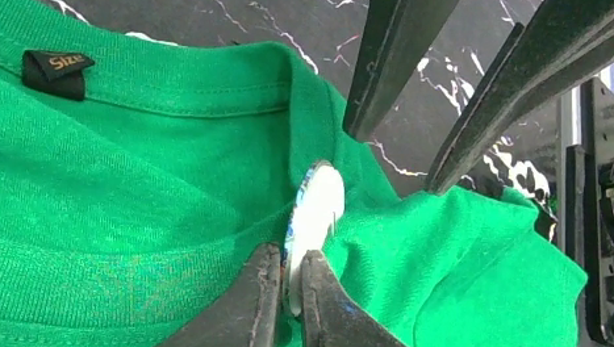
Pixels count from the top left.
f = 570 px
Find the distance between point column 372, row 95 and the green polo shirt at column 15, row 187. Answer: ~9.5 centimetres.
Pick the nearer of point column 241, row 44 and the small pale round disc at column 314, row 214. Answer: The small pale round disc at column 314, row 214.
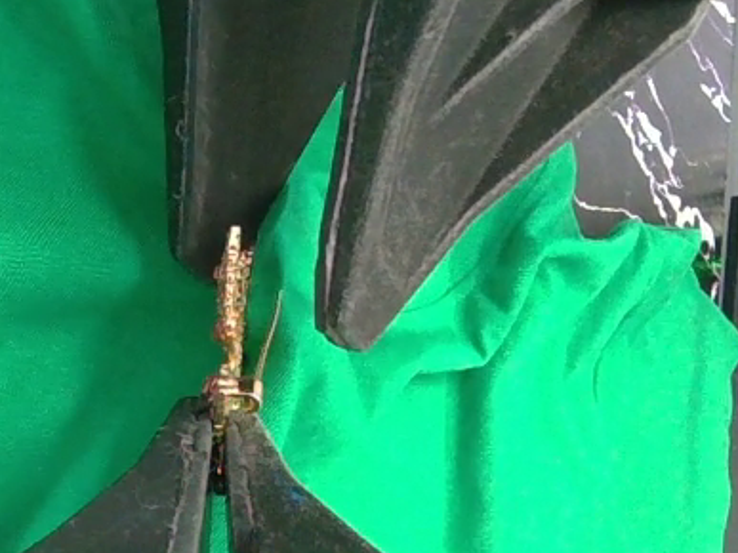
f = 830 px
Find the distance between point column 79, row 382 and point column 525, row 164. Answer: ~10.2 centimetres.
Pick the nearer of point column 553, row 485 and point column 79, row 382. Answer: Point column 79, row 382.
